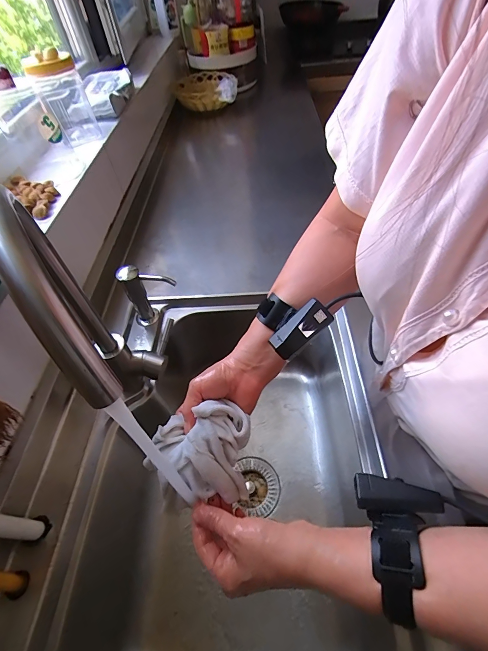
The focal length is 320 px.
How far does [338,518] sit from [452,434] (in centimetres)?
42.0

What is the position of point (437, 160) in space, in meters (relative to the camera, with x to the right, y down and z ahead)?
(0.122, -0.104, 0.203)

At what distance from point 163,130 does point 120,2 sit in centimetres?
47.5

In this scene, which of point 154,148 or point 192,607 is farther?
point 154,148

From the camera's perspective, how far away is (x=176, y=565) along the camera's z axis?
1.779 feet

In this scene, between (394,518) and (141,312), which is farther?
(141,312)

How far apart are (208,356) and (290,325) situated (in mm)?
382

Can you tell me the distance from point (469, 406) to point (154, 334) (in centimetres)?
50.2

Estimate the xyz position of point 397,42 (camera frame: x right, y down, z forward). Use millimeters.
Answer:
(109, -201, 228)

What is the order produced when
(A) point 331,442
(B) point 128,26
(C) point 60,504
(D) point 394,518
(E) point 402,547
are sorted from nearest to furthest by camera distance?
(E) point 402,547, (D) point 394,518, (C) point 60,504, (A) point 331,442, (B) point 128,26

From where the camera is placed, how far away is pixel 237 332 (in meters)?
0.655

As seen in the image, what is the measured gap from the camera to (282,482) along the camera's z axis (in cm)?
60.6

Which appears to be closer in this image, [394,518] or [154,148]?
[394,518]

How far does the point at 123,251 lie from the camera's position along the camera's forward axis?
2.290ft

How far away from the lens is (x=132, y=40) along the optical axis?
1.169 meters

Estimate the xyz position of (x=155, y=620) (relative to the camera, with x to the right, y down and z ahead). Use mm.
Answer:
(-136, 456, 495)

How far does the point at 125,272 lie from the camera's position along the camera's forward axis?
53.3 cm

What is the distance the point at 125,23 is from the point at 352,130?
1.285 m

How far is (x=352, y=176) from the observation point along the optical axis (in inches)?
12.13

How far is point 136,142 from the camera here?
0.985 m

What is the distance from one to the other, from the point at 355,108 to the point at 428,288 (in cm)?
19.0

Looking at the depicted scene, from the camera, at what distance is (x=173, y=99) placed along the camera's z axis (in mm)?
1198

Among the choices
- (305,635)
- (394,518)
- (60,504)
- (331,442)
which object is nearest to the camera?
(394,518)
